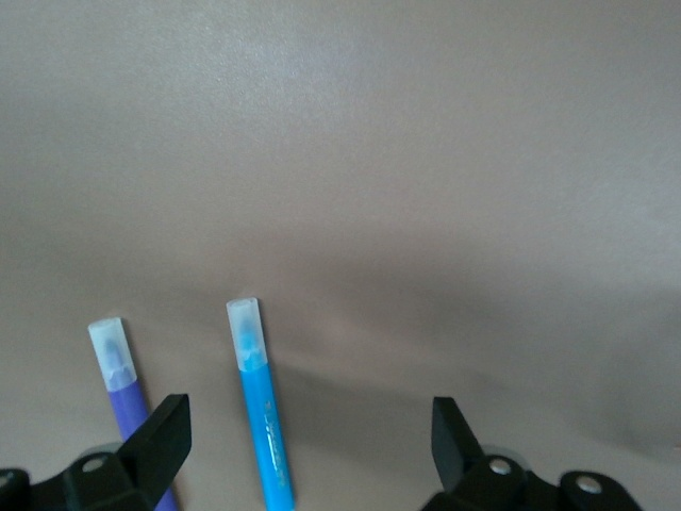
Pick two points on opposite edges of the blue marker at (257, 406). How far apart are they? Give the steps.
Physical size ≈ 1.5 cm
Edge pixels: (246, 408), (276, 403)
Apparent size = √((276 − 246)² + (408 − 403)²) = 30 px
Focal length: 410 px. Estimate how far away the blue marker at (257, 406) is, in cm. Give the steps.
Depth = focal length × physical size ÷ apparent size = 410 × 1.5 ÷ 30 = 20.5 cm
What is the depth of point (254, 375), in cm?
21.2
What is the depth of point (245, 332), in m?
0.21
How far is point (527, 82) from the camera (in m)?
0.19
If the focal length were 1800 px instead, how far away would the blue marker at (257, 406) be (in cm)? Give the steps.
Depth = focal length × physical size ÷ apparent size = 1800 × 1.5 ÷ 30 = 90.0 cm
